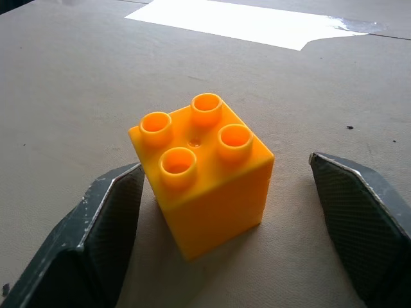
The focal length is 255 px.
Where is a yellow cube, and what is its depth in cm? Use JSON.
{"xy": [202, 177], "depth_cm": 7.0}
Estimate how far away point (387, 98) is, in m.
0.144
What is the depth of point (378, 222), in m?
0.061
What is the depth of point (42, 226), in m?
0.099
